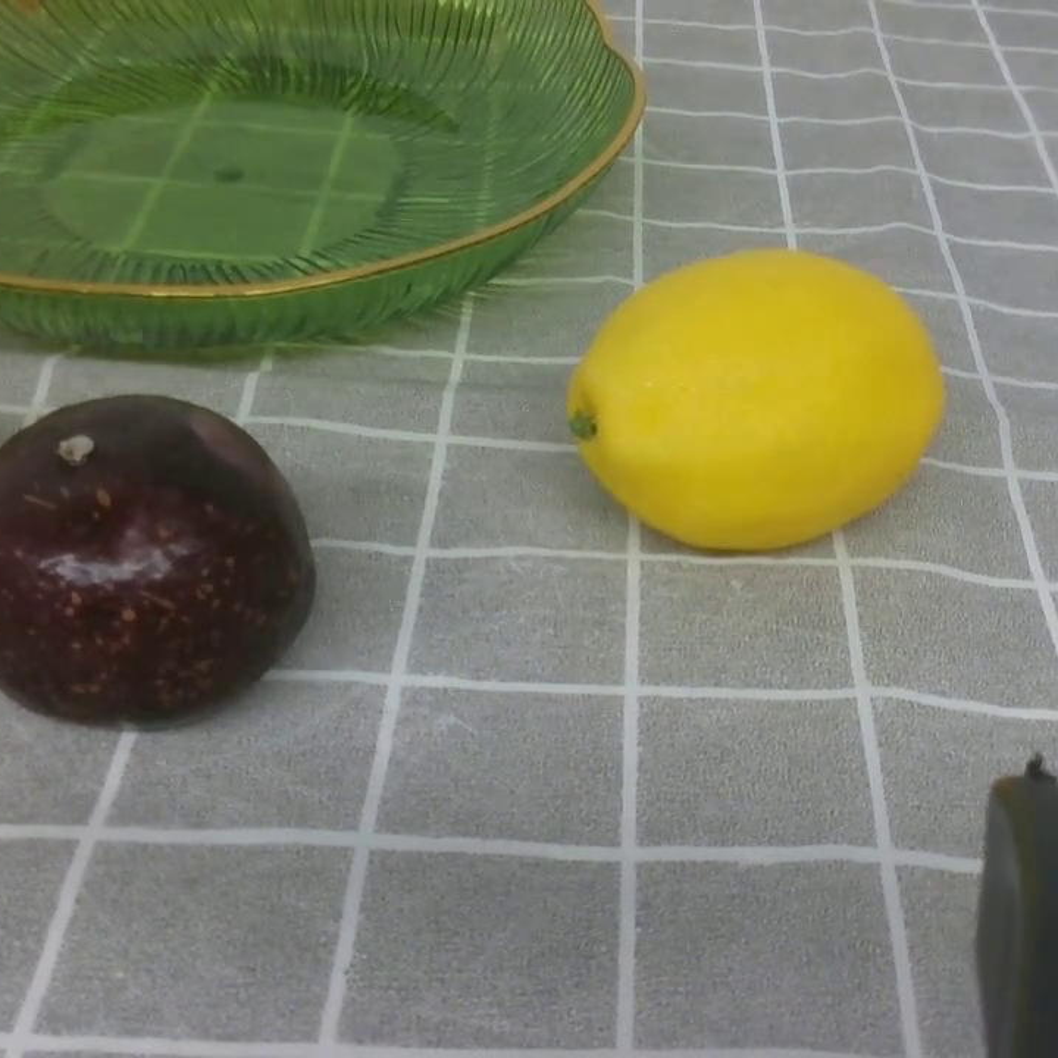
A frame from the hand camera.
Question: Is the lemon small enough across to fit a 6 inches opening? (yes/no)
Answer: yes

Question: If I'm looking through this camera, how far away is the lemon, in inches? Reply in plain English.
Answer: The lemon sits about 10.7 inches away.

